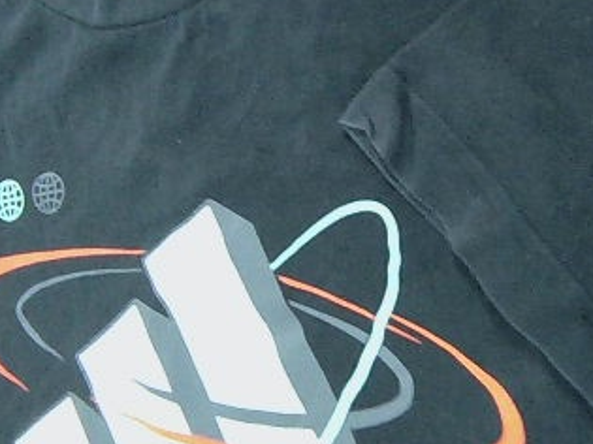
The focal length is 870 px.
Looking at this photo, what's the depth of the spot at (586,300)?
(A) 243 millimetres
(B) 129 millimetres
A
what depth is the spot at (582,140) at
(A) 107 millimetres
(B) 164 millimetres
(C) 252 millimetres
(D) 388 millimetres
C
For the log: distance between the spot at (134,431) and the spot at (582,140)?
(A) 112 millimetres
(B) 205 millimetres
B
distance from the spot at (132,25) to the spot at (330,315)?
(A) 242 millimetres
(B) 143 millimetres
B
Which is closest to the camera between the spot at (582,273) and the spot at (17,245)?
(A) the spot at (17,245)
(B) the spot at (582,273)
B
